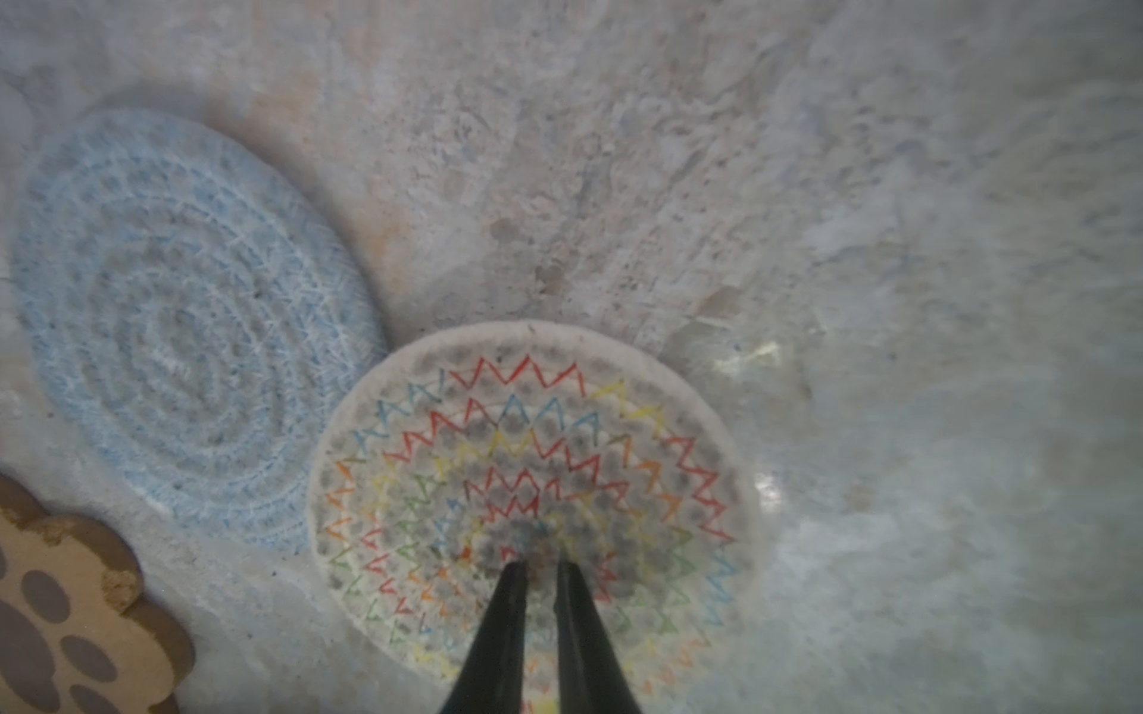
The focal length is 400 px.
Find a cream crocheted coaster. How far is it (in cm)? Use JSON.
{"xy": [531, 457], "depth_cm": 9.1}
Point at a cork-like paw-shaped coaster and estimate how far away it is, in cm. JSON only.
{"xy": [67, 611], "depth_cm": 14.3}
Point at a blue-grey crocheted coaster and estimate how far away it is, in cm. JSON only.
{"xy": [185, 322], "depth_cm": 9.7}
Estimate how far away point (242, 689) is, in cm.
14.6
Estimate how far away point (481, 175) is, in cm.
8.0
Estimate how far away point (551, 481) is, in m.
0.09
